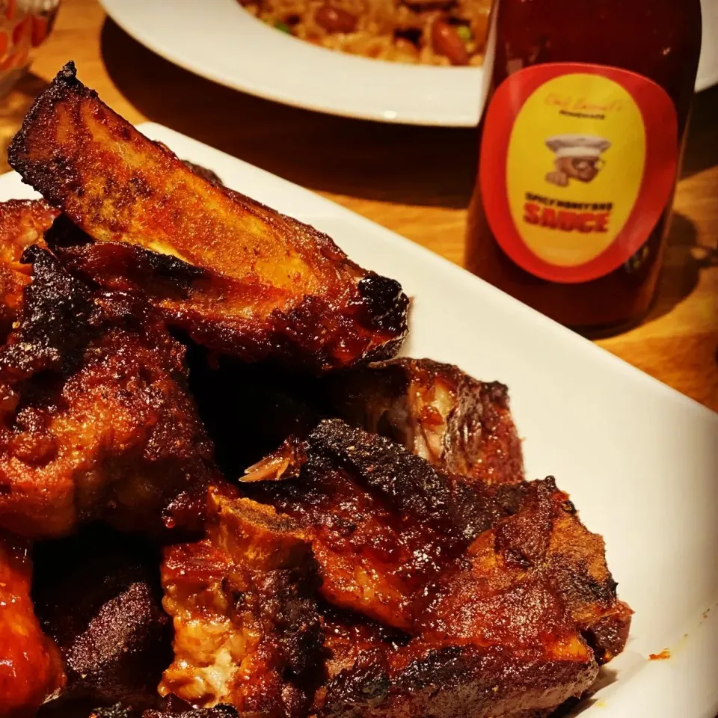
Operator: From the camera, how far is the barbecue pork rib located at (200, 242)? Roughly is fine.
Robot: ~13 inches
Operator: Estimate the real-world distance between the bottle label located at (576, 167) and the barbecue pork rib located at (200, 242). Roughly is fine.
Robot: ~6 inches
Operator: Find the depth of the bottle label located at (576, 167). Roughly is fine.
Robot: ~17 inches
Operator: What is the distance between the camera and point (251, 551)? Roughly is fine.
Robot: ~12 inches
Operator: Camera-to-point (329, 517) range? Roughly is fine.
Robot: ~13 inches
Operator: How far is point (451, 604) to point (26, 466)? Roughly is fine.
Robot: ~4 inches
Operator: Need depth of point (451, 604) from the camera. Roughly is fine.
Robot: ~13 inches
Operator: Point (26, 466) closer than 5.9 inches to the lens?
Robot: no
